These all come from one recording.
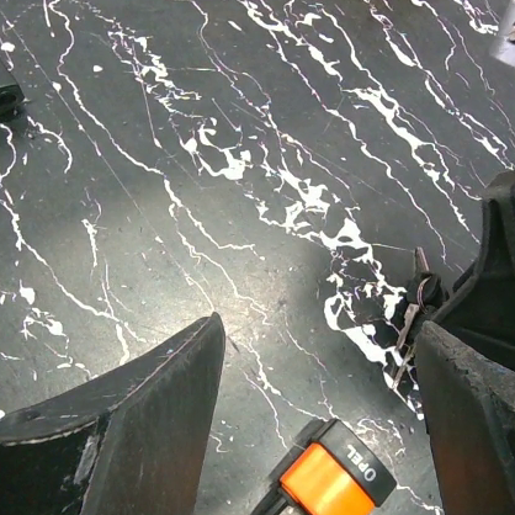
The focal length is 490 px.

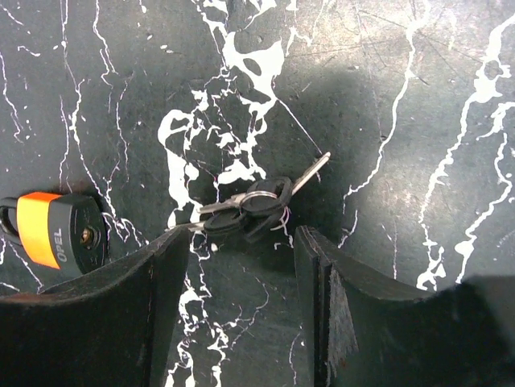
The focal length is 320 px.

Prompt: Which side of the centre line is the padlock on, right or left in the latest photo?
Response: Left

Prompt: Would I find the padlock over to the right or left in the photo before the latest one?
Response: Right

